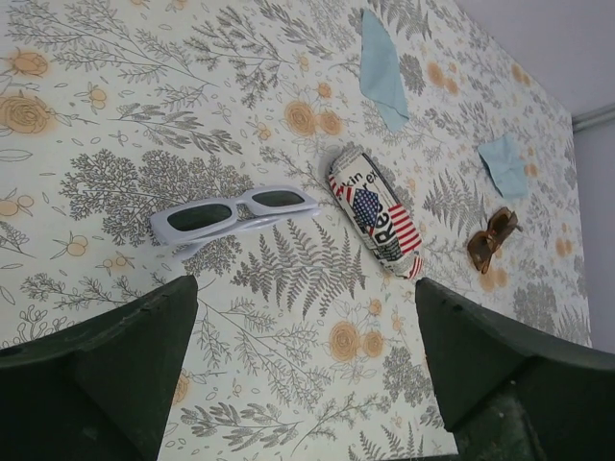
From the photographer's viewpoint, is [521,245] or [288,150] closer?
[288,150]

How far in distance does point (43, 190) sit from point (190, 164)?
10.8 centimetres

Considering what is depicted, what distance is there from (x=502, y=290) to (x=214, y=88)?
1.638ft

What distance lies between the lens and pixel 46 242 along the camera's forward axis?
0.252 metres

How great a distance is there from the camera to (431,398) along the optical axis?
44.5cm

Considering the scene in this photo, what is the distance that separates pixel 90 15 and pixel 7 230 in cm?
17.9

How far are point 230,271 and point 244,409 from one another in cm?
11.6

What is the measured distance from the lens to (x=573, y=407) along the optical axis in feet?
0.196

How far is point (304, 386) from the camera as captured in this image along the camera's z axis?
34.8 cm

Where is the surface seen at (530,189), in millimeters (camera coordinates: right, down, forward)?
(412, -82, 689)

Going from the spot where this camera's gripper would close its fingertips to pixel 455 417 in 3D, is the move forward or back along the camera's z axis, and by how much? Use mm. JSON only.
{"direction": "back", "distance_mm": 43}

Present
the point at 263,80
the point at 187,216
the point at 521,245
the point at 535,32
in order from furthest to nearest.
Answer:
the point at 535,32 → the point at 521,245 → the point at 263,80 → the point at 187,216

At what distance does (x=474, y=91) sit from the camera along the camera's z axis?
62.7cm

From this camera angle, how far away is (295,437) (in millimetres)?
334

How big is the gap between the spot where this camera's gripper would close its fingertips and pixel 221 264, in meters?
0.187

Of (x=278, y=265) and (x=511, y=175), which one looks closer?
(x=278, y=265)

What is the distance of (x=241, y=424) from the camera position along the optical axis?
30.8 cm

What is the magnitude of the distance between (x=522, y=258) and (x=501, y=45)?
41.9 centimetres

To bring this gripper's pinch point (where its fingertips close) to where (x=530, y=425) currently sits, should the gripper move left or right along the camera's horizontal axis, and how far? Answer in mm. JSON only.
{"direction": "right", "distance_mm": 45}

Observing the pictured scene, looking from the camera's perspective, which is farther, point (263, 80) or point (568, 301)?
point (568, 301)

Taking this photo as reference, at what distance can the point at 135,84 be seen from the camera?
30.4 centimetres

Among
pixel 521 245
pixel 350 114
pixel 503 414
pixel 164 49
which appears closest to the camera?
pixel 503 414

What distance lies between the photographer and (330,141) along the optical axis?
0.418 metres

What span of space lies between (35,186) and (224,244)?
5.56 inches

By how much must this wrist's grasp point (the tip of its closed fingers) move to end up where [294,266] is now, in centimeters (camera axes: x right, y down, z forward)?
(-1.2, 1.2, 21.5)

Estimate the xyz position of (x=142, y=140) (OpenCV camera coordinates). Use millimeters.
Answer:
(-134, -75, 301)

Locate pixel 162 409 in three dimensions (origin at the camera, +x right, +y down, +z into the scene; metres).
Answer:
(-0.045, 0.055, 0.116)
